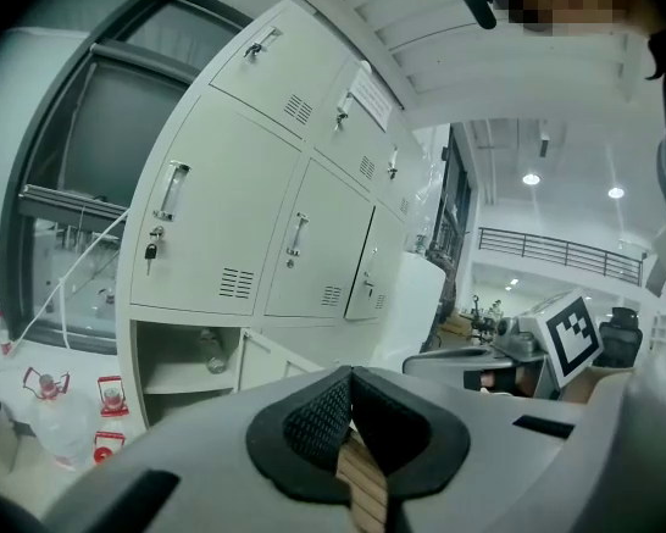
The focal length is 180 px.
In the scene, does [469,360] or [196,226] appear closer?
[469,360]

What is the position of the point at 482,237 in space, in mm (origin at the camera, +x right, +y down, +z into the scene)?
(4970, -1048, 5029)

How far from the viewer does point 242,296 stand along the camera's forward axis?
0.399 metres

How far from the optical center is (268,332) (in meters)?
0.457

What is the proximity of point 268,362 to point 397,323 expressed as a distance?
0.664 m

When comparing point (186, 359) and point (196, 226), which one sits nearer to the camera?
point (196, 226)

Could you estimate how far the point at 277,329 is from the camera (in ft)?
1.553

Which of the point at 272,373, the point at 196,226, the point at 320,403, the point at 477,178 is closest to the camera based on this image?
the point at 320,403

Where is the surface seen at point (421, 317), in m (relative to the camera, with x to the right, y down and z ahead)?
(0.523, 0.304, 0.992)

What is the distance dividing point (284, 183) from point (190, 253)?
257mm

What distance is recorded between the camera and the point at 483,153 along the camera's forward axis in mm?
3635

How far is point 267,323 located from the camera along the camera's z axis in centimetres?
45.2

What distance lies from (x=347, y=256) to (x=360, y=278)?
0.353 ft

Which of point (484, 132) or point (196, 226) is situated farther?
point (484, 132)

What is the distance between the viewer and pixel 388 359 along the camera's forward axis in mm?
809

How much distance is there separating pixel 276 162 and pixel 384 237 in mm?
490

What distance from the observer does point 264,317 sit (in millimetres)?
443

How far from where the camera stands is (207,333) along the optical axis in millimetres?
587

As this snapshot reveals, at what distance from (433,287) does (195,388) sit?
1.183m

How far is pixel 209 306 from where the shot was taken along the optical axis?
1.155 ft

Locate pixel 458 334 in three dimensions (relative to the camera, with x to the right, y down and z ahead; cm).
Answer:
(293.0, 160.2, 359.9)

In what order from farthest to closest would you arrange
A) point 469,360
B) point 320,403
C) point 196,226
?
point 196,226
point 469,360
point 320,403

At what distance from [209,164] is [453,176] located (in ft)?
16.391
